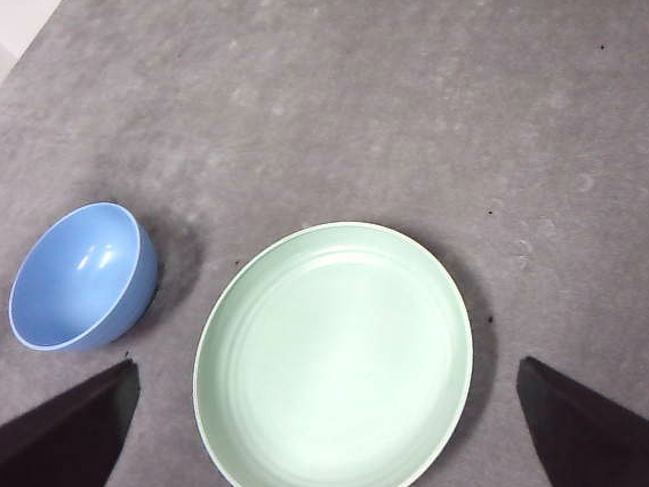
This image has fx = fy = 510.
Which object, the bowl at (x=82, y=276) or the surface at (x=217, y=53), has more distance to the camera?
Answer:
the surface at (x=217, y=53)
Please report the distance between the lens and the plate at (x=333, y=368).
Answer:
35.7 centimeters
what depth is the surface at (x=290, y=265) at
Answer:
40.0 centimeters
Find the distance between the surface at (x=438, y=226) and the camera.
Answer:
38.5 centimeters
Depth ordering question: the surface at (x=583, y=15) in front of the surface at (x=626, y=223) relative to the camera?
Answer:
no
At what distance from the camera does the surface at (x=193, y=173) appear?
Answer:
51.7 centimeters
Estimate the distance between the camera and the surface at (x=29, y=274).
Answer:
46.7 centimeters
how far is the plate at (x=333, y=368) from the bowl at (x=82, y=276) in real life
Answer:
27.3 centimeters
